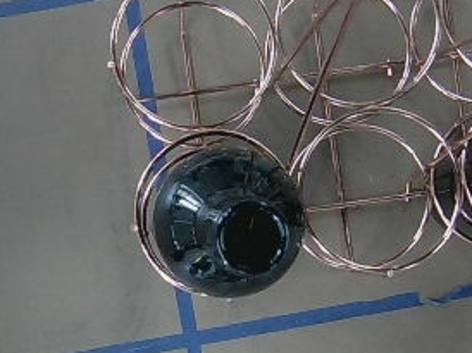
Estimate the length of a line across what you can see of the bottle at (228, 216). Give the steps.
Physical size ≈ 7.0 cm
Edge pixels: (222, 297), (234, 149)
Size in pixels = √((234 − 222)² + (297 − 149)²) = 148 px
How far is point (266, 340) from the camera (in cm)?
53.1
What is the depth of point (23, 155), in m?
0.532
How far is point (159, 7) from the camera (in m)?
0.532
